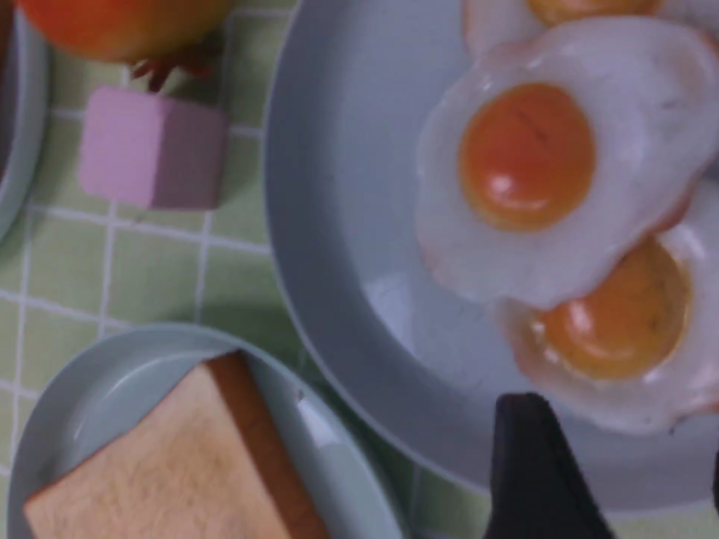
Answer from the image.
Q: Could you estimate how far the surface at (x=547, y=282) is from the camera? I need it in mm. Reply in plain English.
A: The z-distance from the camera to the surface at (x=547, y=282) is 188 mm.
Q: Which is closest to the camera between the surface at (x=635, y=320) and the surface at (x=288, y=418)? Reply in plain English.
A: Comparing the surface at (x=635, y=320) with the surface at (x=288, y=418), the nearer to the camera is the surface at (x=635, y=320).
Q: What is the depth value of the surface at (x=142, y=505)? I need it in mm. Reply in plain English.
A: From the lens, the surface at (x=142, y=505) is about 249 mm away.
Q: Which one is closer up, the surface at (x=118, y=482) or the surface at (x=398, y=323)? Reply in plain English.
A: For the surface at (x=118, y=482) versus the surface at (x=398, y=323), closer to the camera is the surface at (x=398, y=323).
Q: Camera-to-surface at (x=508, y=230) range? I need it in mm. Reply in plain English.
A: The surface at (x=508, y=230) appears at a camera distance of 191 mm.
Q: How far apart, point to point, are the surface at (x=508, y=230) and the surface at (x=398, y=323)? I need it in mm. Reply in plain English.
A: The surface at (x=398, y=323) lies at a distance from the surface at (x=508, y=230) of about 49 mm.
